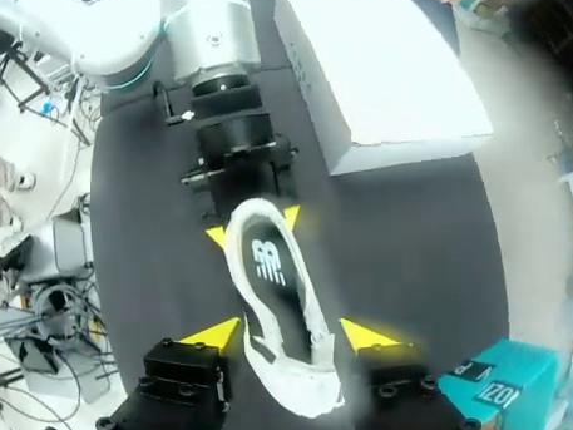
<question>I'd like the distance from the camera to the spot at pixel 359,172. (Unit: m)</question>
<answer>It's roughly 0.391 metres from the lens.</answer>
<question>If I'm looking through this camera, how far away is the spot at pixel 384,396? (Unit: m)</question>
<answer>Its depth is about 0.065 metres.</answer>
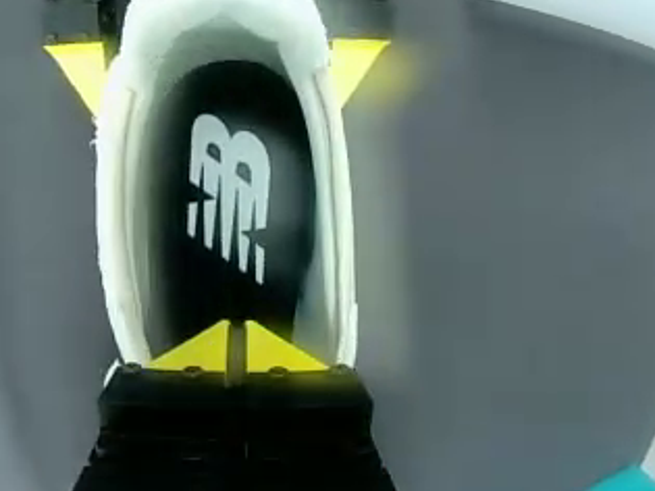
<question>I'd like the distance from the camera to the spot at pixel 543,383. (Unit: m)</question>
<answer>It's roughly 0.262 metres from the lens.</answer>
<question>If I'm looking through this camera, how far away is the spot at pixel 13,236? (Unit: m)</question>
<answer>Its depth is about 0.176 metres.</answer>
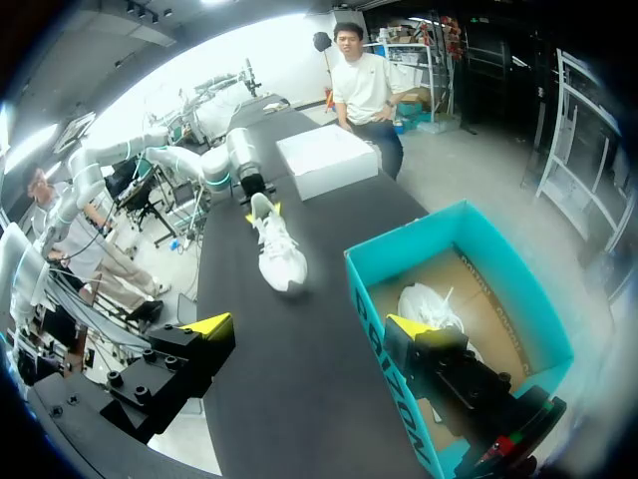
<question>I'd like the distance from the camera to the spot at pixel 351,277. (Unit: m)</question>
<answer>It's roughly 0.339 metres from the lens.</answer>
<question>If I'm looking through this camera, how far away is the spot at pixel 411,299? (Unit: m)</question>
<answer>Its depth is about 0.336 metres.</answer>
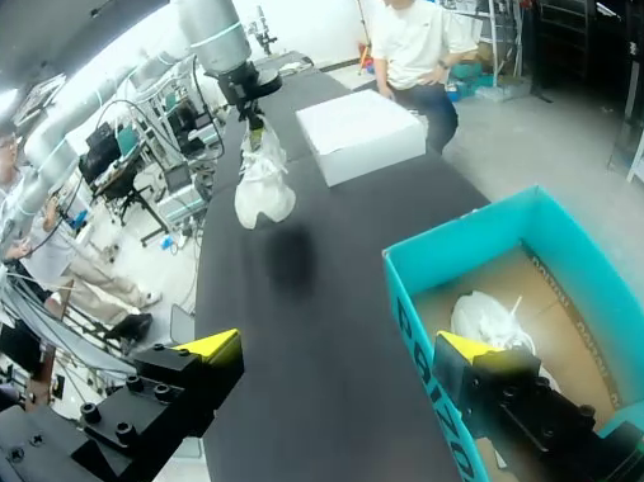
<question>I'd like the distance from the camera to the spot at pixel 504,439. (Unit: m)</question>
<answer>It's roughly 0.044 metres from the lens.</answer>
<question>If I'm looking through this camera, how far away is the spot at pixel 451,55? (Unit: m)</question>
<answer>Its depth is about 1.088 metres.</answer>
